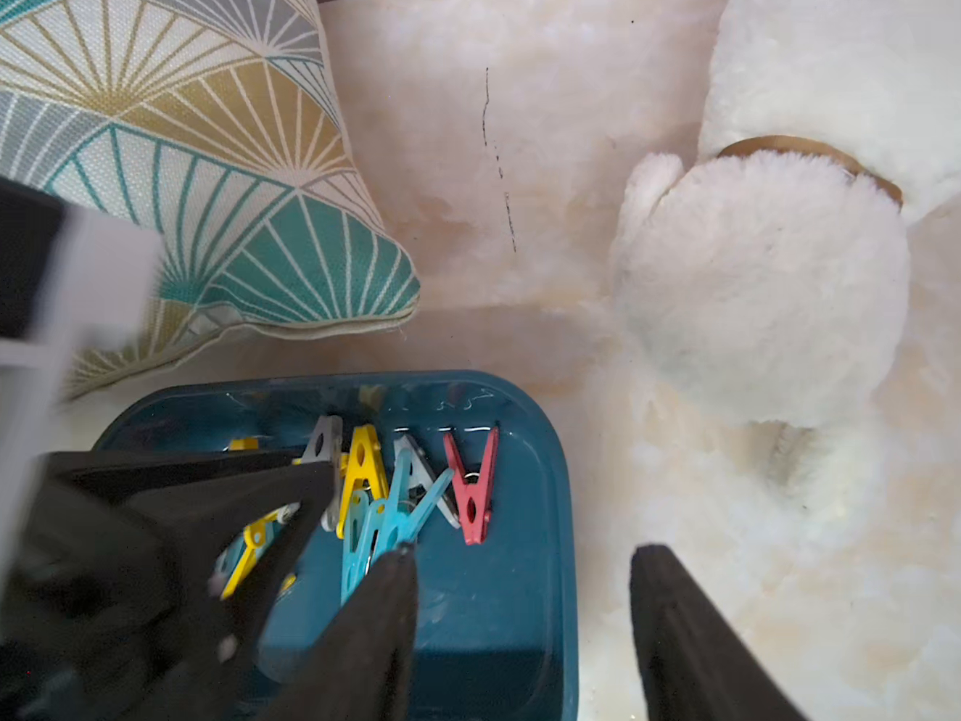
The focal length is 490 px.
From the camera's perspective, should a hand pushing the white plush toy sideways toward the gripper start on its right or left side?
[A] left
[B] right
[B]
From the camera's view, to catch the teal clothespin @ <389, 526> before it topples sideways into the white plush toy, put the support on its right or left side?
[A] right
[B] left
[A]
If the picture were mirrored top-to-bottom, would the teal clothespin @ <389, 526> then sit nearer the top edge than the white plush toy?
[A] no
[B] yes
[B]
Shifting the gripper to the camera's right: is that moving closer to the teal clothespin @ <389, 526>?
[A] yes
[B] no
[B]
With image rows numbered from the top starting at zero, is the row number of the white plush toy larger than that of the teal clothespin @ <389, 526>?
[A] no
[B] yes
[A]
